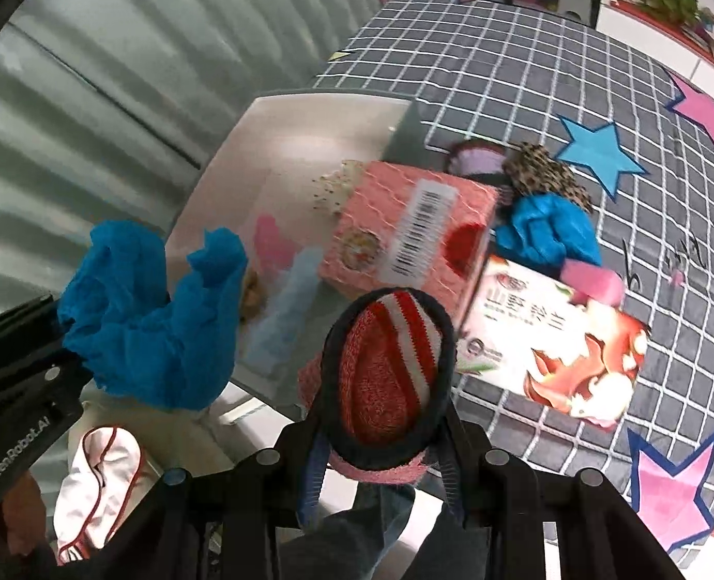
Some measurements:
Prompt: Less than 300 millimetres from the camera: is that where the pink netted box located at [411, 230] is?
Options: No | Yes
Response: Yes

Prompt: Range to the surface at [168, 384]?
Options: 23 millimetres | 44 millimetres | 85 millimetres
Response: 85 millimetres

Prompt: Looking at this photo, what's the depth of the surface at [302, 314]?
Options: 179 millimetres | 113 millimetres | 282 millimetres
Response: 282 millimetres

